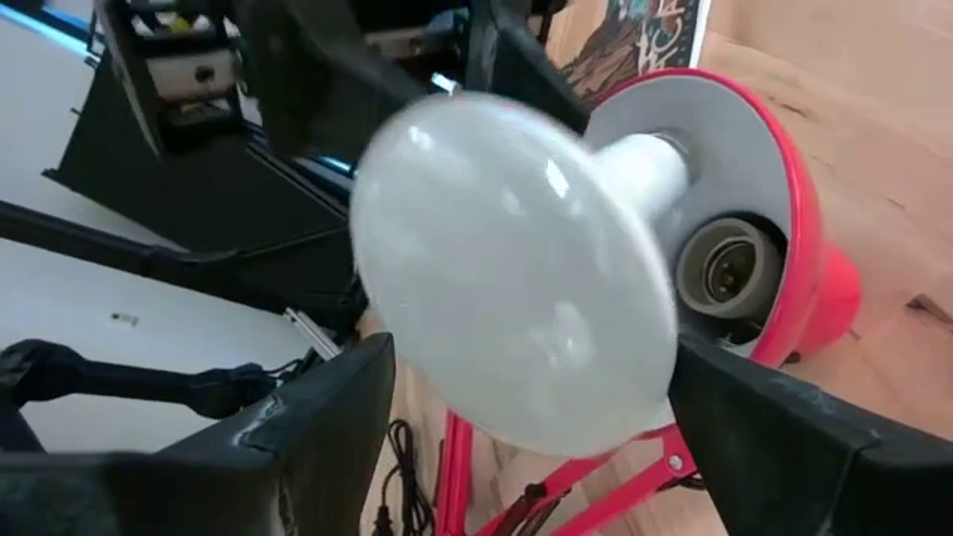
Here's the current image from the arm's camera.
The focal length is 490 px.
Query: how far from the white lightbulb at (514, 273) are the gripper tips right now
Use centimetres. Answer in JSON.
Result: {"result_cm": 2}
